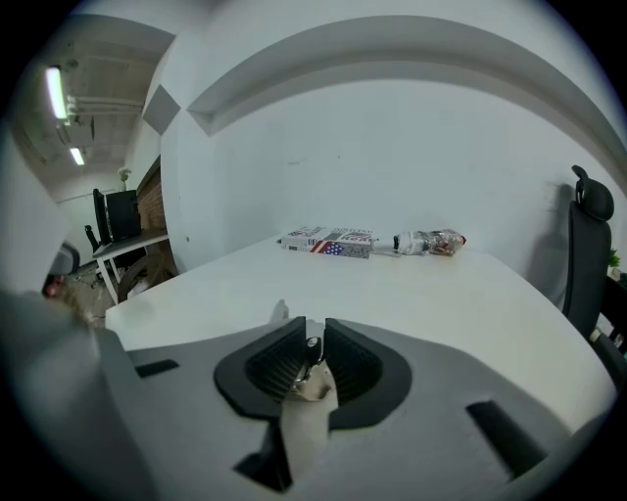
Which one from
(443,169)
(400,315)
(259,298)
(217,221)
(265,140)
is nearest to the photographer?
(400,315)

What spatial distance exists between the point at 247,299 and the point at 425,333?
25.4 cm

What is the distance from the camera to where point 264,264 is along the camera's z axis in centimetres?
34.1

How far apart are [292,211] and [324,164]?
8.54 inches

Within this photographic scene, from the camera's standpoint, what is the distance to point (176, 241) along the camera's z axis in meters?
0.741

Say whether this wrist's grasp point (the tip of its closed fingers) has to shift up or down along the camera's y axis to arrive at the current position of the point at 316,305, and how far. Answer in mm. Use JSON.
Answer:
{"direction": "down", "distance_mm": 31}

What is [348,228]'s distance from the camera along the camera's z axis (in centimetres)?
51.0

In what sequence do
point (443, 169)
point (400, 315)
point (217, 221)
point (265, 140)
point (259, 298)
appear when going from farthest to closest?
point (217, 221)
point (265, 140)
point (443, 169)
point (259, 298)
point (400, 315)

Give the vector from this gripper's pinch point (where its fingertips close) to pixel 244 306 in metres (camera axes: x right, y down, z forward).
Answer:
(-0.098, 0.036, 0.096)

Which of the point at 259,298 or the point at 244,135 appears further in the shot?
the point at 244,135

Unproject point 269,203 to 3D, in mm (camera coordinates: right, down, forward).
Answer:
(-191, -192, 607)

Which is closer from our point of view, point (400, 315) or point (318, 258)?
point (400, 315)

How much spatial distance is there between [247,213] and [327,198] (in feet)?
1.345

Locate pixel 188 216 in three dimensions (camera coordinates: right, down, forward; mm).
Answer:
(-674, -166, 645)

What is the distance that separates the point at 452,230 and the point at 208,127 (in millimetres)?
1247

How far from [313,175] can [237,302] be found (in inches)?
18.46

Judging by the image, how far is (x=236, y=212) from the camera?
2.311 ft

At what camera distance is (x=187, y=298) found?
20.7 cm

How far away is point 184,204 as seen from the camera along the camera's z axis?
24.22 inches

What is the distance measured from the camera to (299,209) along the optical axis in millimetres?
565

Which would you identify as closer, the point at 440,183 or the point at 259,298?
the point at 259,298

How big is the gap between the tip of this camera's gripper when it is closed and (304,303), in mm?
108

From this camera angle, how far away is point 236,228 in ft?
2.417

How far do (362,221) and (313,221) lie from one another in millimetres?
181

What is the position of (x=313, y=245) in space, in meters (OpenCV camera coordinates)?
(-0.004, -0.007, 0.403)

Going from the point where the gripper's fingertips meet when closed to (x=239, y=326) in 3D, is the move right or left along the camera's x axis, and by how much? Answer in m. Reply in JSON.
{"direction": "left", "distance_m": 0.089}

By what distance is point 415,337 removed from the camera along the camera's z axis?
0.454ft
